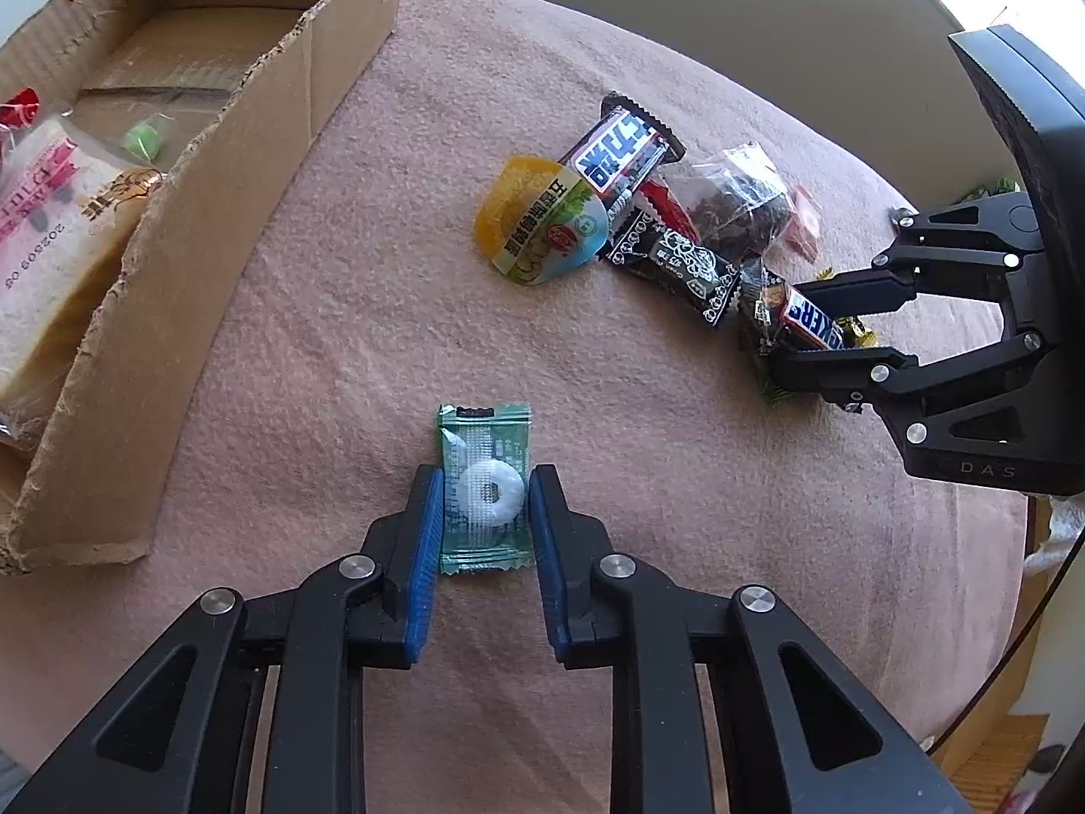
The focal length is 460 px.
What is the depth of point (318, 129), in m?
0.146
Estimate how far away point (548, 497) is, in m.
0.105
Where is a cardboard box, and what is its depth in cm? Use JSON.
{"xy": [233, 23], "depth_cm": 16.3}
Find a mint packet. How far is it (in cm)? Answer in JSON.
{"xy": [485, 442], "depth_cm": 12.4}
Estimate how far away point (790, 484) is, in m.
0.147
